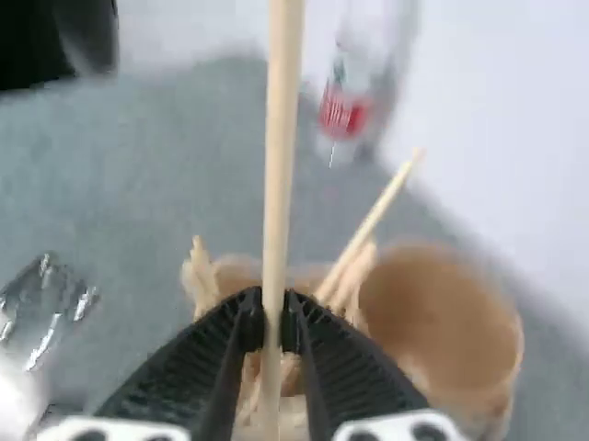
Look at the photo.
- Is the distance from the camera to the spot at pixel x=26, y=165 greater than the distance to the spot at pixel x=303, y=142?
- nope
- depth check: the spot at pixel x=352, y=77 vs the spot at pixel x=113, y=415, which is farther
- the spot at pixel x=352, y=77
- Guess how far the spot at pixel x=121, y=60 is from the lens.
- roughly 1.299 meters
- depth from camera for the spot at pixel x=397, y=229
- roughly 0.518 meters
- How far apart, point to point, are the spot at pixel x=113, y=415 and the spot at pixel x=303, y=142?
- roughly 0.552 meters
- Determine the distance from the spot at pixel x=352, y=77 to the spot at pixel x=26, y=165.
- roughly 0.399 meters
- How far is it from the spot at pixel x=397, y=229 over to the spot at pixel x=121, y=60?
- roughly 1.158 meters
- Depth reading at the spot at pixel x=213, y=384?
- roughly 0.089 meters
